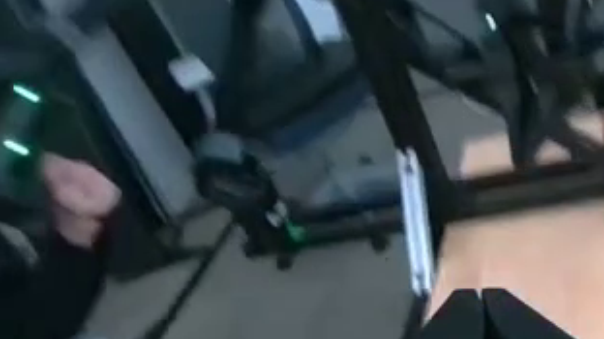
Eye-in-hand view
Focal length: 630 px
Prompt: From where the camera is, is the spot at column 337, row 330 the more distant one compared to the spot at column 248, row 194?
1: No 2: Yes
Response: 2

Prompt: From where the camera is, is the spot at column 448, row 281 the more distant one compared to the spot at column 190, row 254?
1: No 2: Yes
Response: 1

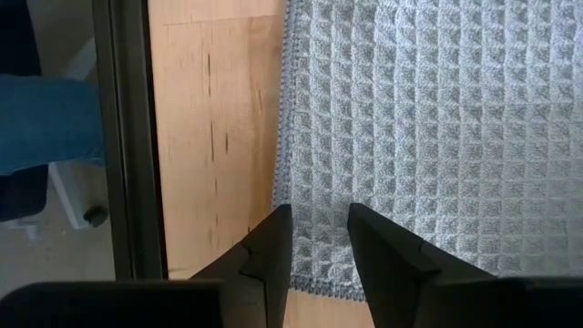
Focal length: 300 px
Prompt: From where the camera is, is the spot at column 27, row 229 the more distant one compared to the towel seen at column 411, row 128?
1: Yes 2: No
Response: 1

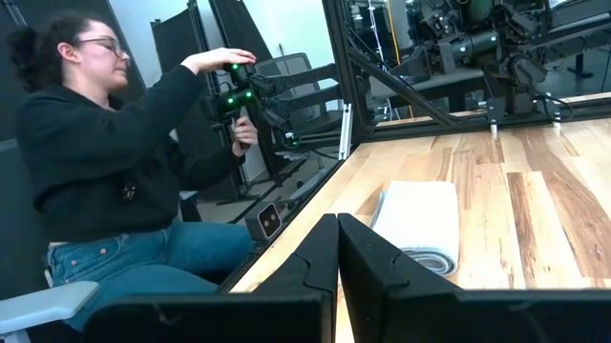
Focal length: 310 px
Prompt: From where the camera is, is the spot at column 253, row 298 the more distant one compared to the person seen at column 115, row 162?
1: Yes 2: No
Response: 2

